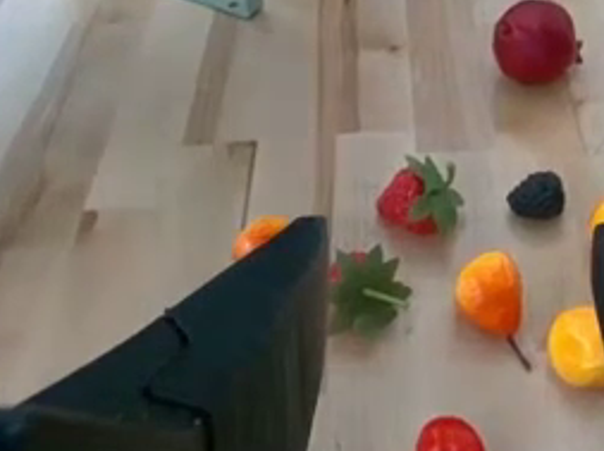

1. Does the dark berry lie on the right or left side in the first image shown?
right
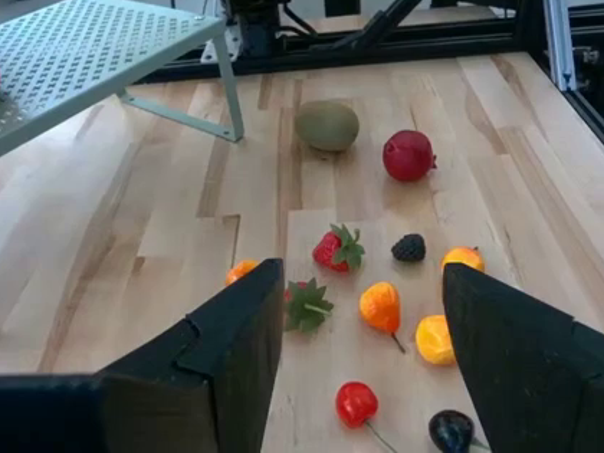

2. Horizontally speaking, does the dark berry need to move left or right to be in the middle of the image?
left
